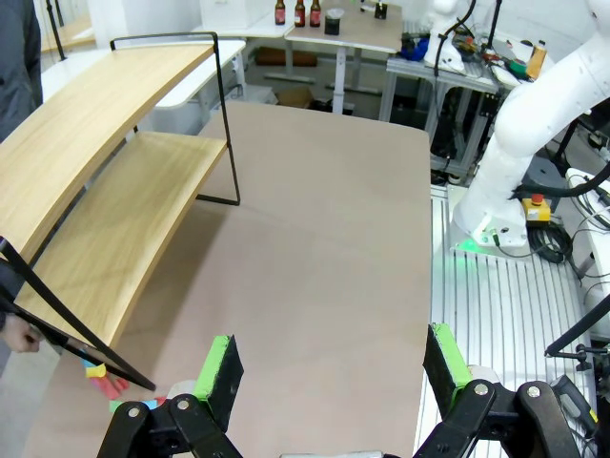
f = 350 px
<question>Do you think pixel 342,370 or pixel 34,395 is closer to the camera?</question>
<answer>Pretty sure it's pixel 342,370.</answer>
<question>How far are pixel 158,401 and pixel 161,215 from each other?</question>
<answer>It's about 281 millimetres.</answer>
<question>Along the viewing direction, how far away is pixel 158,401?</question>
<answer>Roughly 449 millimetres from the viewpoint.</answer>
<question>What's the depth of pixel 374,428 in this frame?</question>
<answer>Estimated at 439 millimetres.</answer>
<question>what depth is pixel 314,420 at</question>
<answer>Close to 448 millimetres.</answer>
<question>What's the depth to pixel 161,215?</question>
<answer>It's about 471 millimetres away.</answer>
